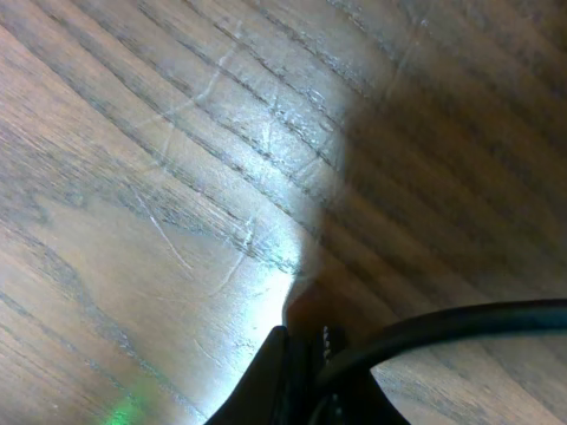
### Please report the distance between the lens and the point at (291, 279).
Roughly 9.0 cm from the viewpoint.

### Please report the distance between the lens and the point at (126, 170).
Roughly 9.2 cm from the viewpoint.

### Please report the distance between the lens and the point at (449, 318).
Roughly 8.1 cm from the viewpoint.

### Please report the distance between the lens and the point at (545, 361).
Roughly 7.8 cm from the viewpoint.

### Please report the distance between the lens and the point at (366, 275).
Roughly 8.4 cm from the viewpoint.

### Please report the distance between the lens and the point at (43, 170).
Roughly 10.0 cm from the viewpoint.

